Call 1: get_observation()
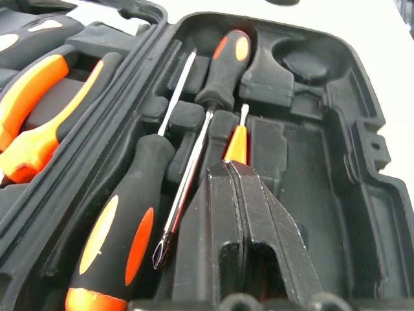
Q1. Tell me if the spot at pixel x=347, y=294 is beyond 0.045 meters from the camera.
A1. Yep

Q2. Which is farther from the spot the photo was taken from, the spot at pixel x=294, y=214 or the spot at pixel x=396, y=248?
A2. spot at pixel x=294, y=214

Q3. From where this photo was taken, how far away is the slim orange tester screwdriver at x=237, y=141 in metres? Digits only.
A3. 0.133

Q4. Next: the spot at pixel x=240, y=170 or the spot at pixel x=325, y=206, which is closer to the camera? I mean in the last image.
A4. spot at pixel x=240, y=170

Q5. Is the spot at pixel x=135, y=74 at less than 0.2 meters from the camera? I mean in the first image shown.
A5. Yep

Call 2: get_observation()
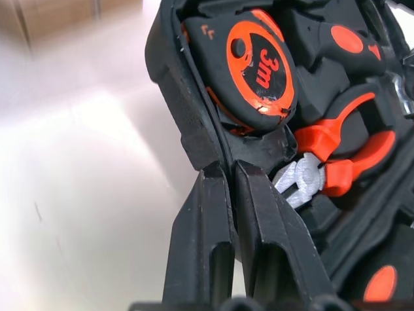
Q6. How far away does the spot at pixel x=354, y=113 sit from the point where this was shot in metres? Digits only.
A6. 0.133

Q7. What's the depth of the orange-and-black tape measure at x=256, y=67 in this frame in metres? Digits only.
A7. 0.100

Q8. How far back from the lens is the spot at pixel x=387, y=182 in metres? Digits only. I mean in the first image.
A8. 0.118

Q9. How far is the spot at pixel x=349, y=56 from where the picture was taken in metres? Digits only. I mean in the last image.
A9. 0.128

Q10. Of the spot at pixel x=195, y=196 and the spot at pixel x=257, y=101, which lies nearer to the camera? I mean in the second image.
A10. spot at pixel x=195, y=196

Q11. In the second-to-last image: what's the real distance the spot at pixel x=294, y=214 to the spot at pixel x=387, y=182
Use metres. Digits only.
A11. 0.045

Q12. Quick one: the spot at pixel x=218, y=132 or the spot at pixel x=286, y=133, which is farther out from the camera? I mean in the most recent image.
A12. spot at pixel x=286, y=133

